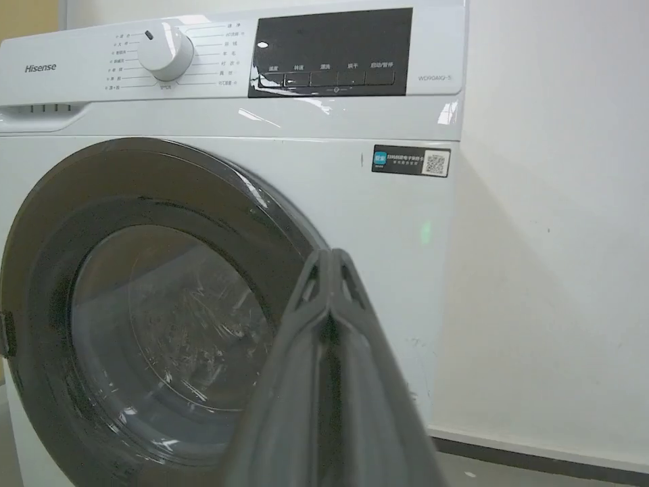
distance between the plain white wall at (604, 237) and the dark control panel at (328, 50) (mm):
739
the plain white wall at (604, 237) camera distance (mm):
699
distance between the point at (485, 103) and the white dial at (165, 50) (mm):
660
